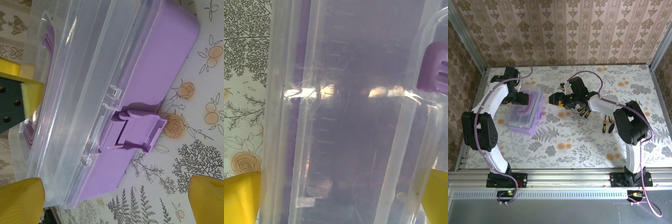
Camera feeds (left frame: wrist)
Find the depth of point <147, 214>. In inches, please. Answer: 9.0 inches.
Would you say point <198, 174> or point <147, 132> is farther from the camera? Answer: Point <147, 132>.
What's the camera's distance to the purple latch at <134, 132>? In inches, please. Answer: 7.9 inches.
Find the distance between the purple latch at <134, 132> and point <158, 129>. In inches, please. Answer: 1.0 inches.
